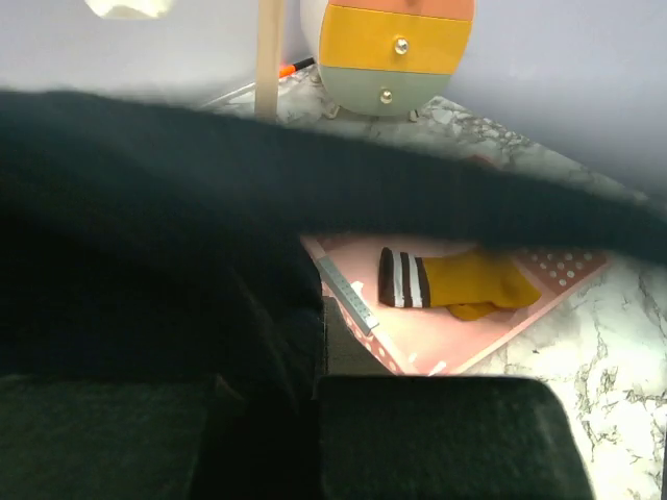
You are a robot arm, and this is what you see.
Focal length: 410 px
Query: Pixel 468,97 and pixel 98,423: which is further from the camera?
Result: Pixel 468,97
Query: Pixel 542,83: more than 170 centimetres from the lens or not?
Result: No
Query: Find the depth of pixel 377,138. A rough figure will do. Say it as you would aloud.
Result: Sixty-six centimetres
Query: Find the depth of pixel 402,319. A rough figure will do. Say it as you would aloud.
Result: Forty-three centimetres
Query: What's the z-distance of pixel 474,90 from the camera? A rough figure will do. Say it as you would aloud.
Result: Eighty centimetres
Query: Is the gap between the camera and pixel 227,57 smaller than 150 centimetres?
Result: Yes
